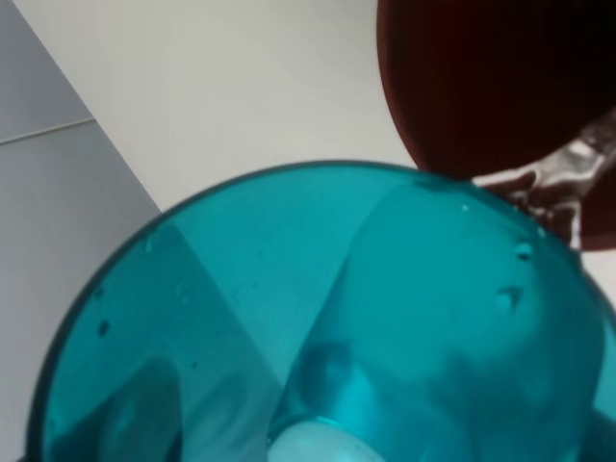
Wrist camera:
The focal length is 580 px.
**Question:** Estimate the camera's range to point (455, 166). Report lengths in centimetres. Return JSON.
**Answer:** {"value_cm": 14.5}

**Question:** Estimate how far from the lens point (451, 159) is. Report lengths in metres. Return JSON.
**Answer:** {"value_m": 0.144}

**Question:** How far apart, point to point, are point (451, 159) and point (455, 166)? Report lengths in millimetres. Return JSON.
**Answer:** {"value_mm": 2}

